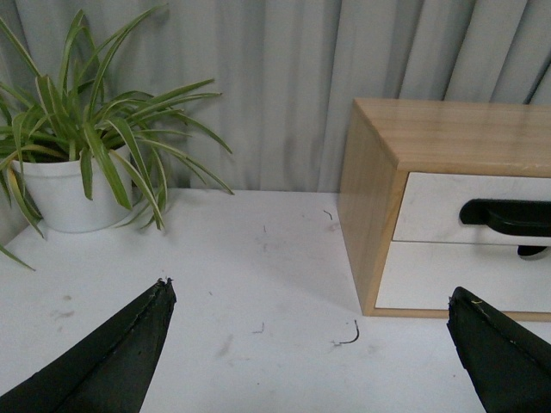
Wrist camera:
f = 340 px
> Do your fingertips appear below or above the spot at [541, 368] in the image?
above
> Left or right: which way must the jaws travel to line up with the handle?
right
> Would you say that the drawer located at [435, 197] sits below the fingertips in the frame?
no
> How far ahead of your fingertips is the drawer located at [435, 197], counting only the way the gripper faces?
0.224 meters
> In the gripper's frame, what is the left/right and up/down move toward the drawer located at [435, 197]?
right by 0.150 meters; down by 0.088 meters
